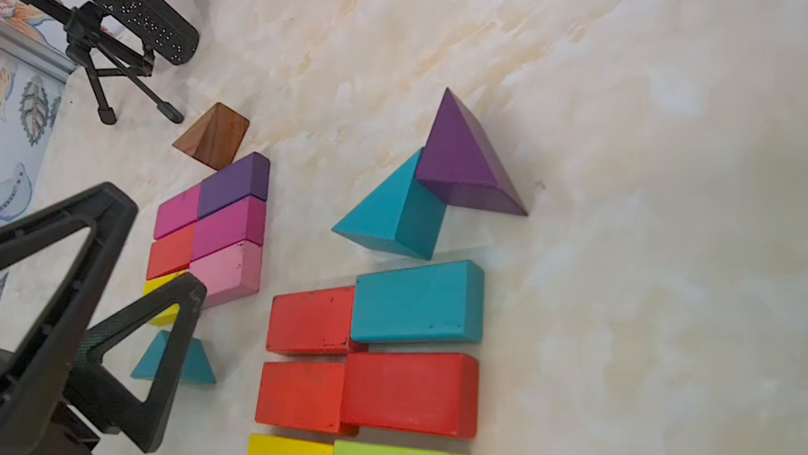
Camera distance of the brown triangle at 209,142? 0.374 m
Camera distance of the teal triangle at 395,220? 0.228 m
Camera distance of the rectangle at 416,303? 0.226 m
